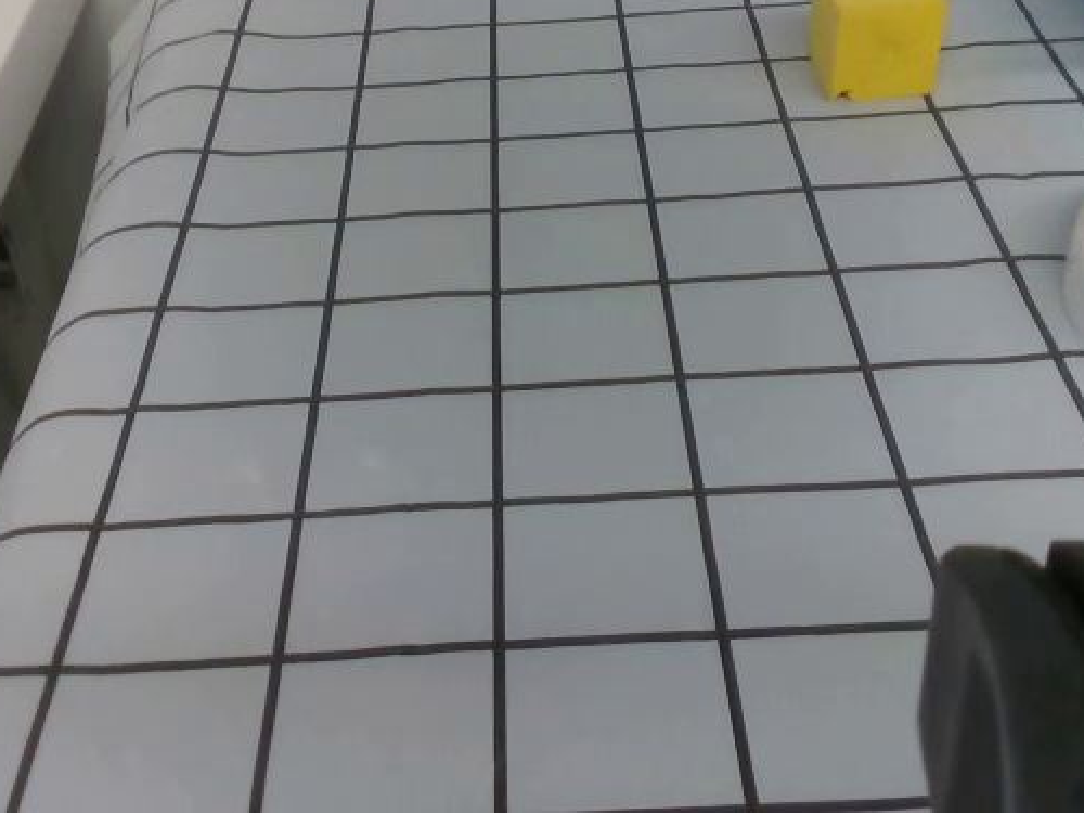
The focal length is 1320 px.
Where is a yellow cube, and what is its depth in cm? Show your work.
Pixel: (879, 5)
Opposite edges: (811, 26), (944, 26)
Apparent span = 944 − 811 = 133 px
Physical span ≈ 4.6 cm
Depth = focal length × physical span ÷ apparent span = 1320 × 4.6 ÷ 133 = 45.7 cm
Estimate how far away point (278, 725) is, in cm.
28.5
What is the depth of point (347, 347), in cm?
38.0
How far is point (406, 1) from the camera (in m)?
0.552
